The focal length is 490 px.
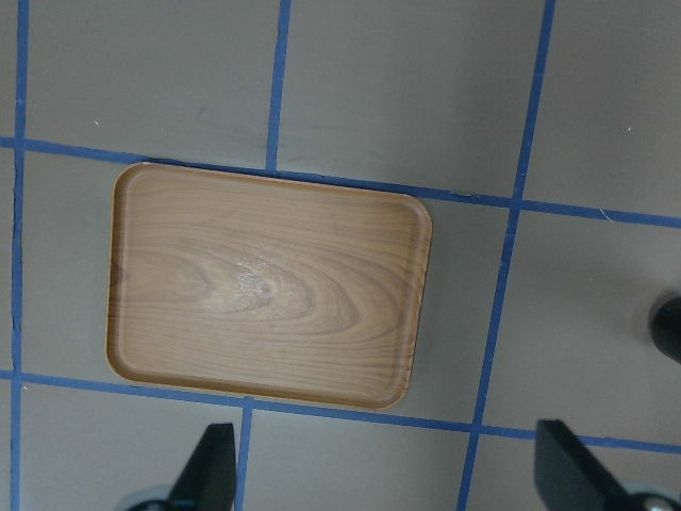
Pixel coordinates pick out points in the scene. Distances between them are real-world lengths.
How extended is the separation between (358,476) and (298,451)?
0.232 feet

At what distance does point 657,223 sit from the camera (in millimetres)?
493

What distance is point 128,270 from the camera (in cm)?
49.7

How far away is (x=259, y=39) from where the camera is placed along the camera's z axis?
1.520ft

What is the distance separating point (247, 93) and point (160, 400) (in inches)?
12.94

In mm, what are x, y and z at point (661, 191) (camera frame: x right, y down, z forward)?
(315, -66, 488)

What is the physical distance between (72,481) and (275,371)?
0.849 feet

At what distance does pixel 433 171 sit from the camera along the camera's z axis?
484 millimetres

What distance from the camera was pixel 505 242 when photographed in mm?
496

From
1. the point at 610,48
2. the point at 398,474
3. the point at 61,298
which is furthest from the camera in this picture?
the point at 398,474

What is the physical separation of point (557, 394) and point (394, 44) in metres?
0.394

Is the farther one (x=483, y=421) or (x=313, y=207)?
(x=483, y=421)

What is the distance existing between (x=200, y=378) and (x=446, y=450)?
0.274 metres

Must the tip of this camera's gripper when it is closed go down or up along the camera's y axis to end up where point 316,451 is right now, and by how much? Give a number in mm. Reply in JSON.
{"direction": "down", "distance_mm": 152}

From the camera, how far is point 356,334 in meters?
0.509

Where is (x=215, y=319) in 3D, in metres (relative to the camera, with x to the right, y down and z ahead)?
(-0.131, 0.064, 0.506)

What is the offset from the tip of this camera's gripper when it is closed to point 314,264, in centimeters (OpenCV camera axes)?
(-4.2, -5.0, 33.7)

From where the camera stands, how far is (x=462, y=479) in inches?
21.21

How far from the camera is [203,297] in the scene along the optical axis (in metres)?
0.502

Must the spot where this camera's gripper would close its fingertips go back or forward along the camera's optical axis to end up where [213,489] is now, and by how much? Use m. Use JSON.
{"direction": "back", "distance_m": 0.035}

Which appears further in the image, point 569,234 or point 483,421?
point 483,421

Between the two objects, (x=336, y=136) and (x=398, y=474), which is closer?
(x=336, y=136)

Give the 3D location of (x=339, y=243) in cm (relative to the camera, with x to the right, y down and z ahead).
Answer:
(-0.3, -1.4, 49.4)

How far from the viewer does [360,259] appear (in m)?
0.496

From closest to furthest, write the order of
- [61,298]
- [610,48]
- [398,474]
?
[610,48]
[61,298]
[398,474]

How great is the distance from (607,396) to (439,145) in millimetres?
320

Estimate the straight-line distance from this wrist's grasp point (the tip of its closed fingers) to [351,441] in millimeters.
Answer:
396
